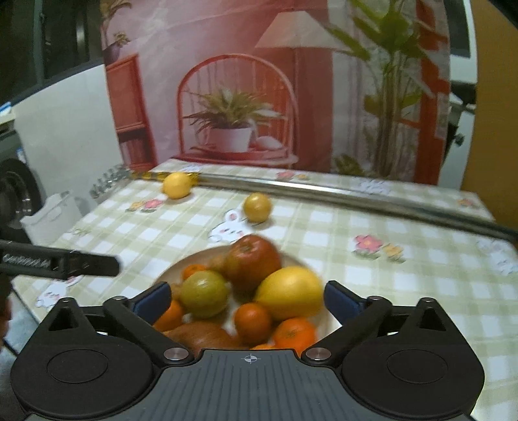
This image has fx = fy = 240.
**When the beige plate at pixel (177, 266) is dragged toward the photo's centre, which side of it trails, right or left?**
left

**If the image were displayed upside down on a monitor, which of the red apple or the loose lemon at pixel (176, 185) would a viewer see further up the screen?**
the red apple

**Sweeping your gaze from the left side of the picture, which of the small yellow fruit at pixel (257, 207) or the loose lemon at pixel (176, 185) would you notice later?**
the small yellow fruit

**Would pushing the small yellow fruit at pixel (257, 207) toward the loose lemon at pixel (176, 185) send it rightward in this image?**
no

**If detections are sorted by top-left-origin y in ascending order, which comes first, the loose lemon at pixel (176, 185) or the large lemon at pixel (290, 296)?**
the loose lemon

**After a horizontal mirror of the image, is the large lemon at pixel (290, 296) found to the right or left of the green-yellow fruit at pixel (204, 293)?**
left

